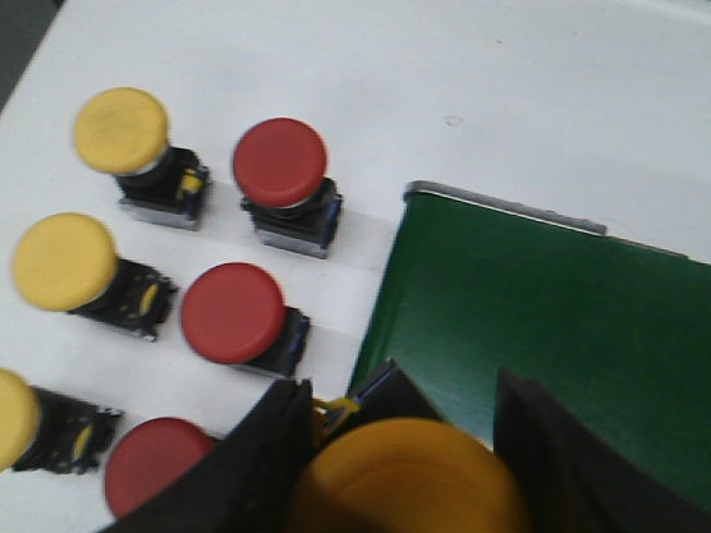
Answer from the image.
If you cropped inward from the right edge of this photo, which would be cut off first, the red button near (279, 159) or the yellow button near (65, 258)?
1. the yellow button
2. the red button
2
To help someone find the red button near (279, 159), should I tell them to look left of the yellow button near (65, 258) in the image?
1. yes
2. no
2
